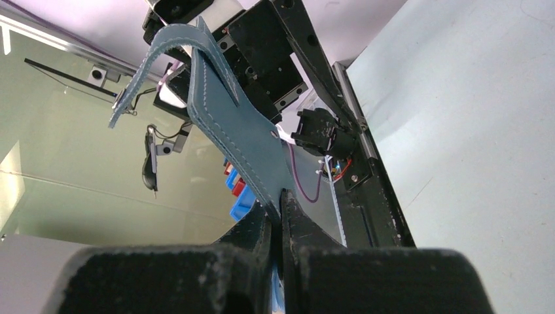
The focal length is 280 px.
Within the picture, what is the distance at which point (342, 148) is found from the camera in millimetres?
610

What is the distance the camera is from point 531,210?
0.331 metres

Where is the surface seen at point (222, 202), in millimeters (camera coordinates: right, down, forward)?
(-362, 281, 1794)

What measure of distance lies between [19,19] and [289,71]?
0.802m

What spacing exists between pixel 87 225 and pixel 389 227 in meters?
1.872

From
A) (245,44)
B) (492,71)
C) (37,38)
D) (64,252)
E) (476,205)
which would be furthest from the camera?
(64,252)

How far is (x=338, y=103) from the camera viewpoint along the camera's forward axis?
21.8cm

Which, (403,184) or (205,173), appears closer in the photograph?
(403,184)

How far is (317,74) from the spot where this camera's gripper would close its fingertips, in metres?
0.111

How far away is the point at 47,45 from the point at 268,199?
3.248ft

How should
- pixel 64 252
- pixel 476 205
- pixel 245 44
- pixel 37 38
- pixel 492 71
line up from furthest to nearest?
pixel 64 252, pixel 37 38, pixel 492 71, pixel 476 205, pixel 245 44

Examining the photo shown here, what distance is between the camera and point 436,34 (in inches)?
21.12

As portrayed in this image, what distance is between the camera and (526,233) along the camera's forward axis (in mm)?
328

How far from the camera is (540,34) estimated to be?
381 millimetres

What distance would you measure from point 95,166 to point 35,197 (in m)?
0.431

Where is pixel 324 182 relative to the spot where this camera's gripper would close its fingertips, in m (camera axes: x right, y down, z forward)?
(0.110, 0.041, 0.543)

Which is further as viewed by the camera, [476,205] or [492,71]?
[492,71]

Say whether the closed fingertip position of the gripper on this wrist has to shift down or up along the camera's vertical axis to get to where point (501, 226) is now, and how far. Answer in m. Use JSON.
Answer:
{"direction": "down", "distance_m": 0.068}

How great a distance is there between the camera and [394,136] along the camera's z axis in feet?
1.802

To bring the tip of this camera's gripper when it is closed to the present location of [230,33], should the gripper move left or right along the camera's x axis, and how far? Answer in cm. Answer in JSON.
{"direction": "left", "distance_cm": 3.8}

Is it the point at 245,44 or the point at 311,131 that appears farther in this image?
the point at 311,131

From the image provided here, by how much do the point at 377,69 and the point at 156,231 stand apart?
1722 mm

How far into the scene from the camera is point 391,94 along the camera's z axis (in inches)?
23.31

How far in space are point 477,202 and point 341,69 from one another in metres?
0.530

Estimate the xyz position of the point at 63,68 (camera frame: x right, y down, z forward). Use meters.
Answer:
(-0.613, -0.255, 0.788)

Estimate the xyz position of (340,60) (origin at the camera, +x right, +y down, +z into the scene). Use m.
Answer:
(0.177, -0.287, 0.825)

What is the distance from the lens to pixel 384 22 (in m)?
0.744
